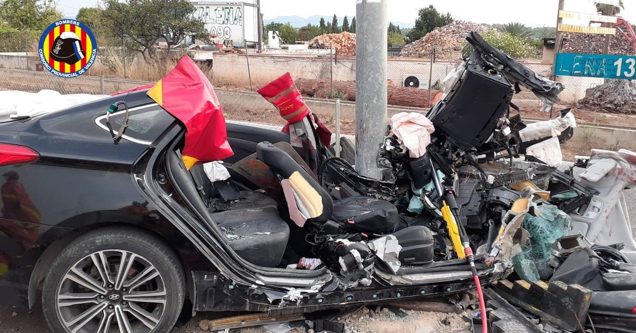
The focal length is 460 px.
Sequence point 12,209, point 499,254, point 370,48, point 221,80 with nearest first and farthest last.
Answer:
point 12,209 < point 499,254 < point 370,48 < point 221,80

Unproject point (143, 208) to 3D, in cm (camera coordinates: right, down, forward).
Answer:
(-100, 24, 262)

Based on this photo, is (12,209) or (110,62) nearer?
(12,209)

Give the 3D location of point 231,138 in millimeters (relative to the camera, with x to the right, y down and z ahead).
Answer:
(-852, -274, 4512)

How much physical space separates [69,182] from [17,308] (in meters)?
1.32

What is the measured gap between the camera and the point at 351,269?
2984mm

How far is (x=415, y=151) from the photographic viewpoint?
12.4 ft

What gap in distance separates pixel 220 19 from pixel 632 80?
38.5m

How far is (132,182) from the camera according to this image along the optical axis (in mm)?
2646

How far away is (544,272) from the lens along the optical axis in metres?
3.57

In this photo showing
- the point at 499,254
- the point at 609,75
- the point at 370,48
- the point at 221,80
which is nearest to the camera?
the point at 499,254

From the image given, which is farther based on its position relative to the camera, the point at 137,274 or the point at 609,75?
the point at 609,75

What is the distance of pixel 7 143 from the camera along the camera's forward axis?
8.52 feet

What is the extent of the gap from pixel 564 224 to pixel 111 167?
3.41m

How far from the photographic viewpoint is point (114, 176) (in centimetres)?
264

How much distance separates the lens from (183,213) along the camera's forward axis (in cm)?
276

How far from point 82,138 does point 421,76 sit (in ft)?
49.3

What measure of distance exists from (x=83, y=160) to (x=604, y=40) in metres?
18.2

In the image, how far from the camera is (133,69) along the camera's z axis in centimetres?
1772

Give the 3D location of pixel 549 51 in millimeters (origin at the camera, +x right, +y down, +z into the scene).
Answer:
(7811, -3870, 15406)

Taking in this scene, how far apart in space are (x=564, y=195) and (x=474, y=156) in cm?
91

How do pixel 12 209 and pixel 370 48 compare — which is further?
pixel 370 48

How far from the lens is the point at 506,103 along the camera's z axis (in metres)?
3.77
